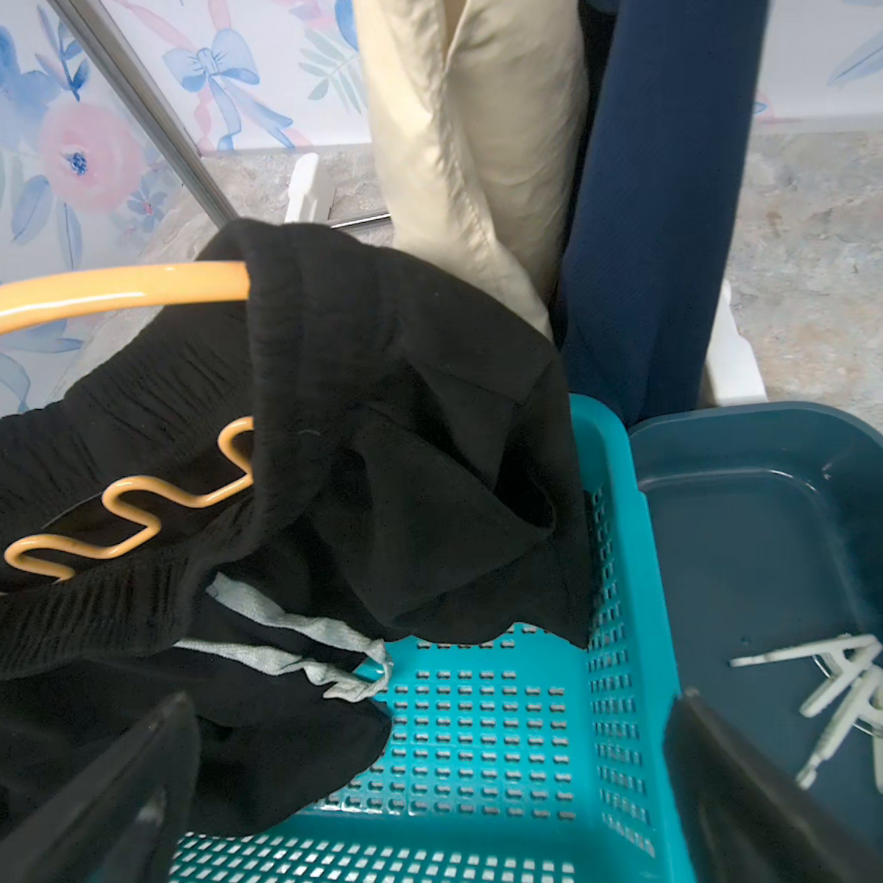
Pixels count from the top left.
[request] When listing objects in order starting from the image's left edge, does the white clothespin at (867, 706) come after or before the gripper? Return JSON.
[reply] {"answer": "after"}
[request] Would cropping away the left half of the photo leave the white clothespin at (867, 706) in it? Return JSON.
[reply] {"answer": "yes"}
